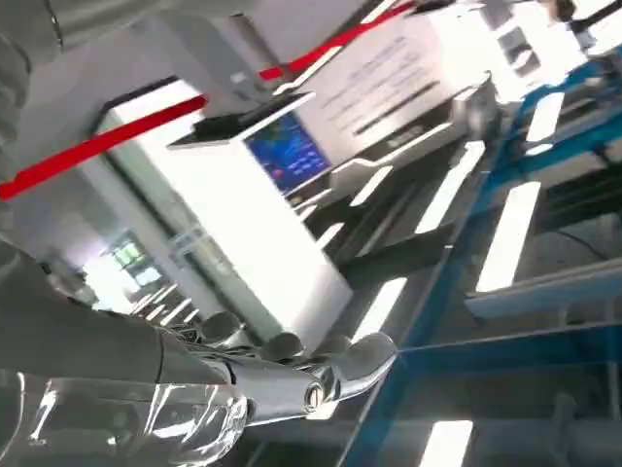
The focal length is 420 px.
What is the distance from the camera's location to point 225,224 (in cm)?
341.7

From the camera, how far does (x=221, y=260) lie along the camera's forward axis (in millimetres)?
3425

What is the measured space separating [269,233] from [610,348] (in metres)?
2.52

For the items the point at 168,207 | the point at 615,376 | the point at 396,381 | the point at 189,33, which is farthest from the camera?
the point at 168,207

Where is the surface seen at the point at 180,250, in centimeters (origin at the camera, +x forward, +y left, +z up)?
(377.6, 119.4, -15.6)

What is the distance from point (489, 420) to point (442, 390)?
32.0cm

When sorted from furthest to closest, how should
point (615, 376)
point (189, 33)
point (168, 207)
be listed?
1. point (168, 207)
2. point (615, 376)
3. point (189, 33)

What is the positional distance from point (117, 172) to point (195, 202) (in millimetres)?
892

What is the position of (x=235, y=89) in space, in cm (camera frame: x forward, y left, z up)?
(140.2, 25.5, 48.1)

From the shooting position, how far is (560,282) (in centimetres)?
224.7

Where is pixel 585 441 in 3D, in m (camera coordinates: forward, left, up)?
(1.773, -1.139, -0.865)

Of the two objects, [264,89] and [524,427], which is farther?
[524,427]

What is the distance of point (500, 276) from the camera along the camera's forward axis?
8.726 ft

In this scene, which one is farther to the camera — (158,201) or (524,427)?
(158,201)

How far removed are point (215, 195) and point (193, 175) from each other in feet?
0.76

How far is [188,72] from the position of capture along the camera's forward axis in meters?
1.41

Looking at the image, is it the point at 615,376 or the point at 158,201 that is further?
the point at 158,201

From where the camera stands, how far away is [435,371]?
2.43m

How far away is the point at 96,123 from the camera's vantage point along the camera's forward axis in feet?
10.86

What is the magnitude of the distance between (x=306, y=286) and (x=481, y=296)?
1639mm

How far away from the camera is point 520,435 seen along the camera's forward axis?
1.94 metres

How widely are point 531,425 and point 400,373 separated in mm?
723

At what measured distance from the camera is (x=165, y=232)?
373.7 cm
